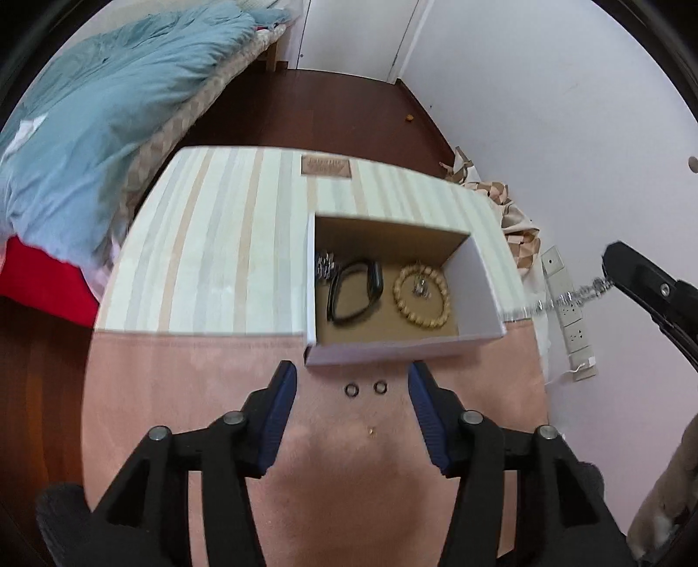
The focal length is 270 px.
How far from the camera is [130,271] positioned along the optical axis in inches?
9.02

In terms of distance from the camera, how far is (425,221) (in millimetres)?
364

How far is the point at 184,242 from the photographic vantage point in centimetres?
26.2

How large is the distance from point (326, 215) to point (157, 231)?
0.22m

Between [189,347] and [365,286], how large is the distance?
192 millimetres

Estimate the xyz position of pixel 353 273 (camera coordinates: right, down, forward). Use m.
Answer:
(0.003, -0.025, 0.293)

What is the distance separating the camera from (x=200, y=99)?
17.22 inches

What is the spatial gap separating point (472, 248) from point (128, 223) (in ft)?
1.59

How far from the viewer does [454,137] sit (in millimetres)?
1201

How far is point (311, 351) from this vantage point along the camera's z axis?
0.641ft

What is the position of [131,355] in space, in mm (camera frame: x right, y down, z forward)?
(-218, 59, 195)

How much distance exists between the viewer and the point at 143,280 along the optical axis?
0.23 metres

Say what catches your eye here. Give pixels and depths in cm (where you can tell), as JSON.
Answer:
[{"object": "pink table", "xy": [174, 392], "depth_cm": 19.6}, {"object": "metal strap", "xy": [325, 264], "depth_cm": 27.3}, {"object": "bead bracelet", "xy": [421, 294]}, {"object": "black band", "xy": [353, 289]}, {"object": "box", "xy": [405, 349], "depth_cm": 20.9}, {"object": "tiny gold stud", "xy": [371, 430], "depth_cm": 22.6}]

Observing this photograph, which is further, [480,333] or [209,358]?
[480,333]

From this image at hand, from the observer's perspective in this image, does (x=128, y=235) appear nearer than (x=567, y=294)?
Yes

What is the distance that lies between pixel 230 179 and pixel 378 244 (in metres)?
0.23

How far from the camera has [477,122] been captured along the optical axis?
0.99 metres

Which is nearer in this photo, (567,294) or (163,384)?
(163,384)
